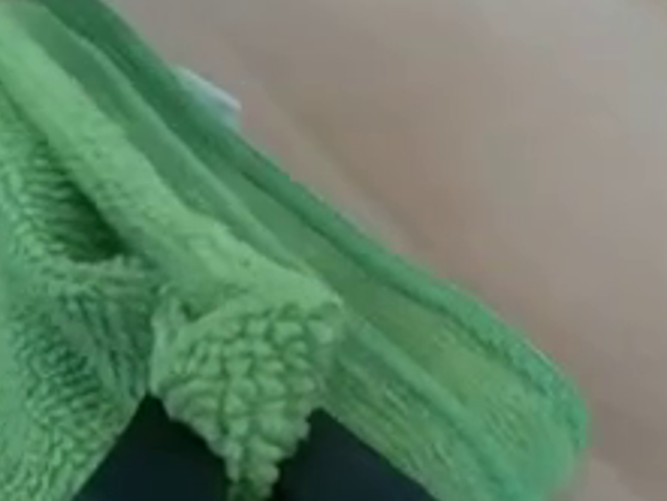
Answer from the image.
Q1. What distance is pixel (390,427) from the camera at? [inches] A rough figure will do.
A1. 5 inches.

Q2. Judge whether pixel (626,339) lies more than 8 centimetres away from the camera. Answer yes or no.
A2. Yes.

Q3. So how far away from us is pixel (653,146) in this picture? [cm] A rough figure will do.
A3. 20 centimetres.

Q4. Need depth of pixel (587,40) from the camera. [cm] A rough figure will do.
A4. 23 centimetres.

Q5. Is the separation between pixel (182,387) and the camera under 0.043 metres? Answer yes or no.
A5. No.

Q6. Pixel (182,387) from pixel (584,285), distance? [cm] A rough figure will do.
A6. 10 centimetres.

